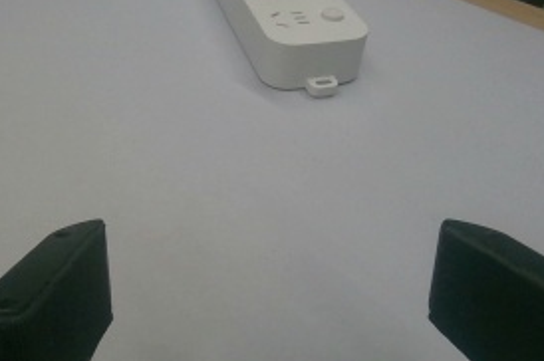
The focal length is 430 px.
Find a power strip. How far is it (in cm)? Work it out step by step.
Position in the image: (300, 30)
Edges: (239, 37), (364, 37)
Apparent size = 364 - 239 = 125 px
Actual size ~ 8.3 cm
Depth = focal length * actual size / apparent size = 430 * 8.3 / 125 = 28.6 cm
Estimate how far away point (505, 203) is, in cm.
22.2
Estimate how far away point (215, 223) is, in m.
0.20
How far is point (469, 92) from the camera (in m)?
0.29
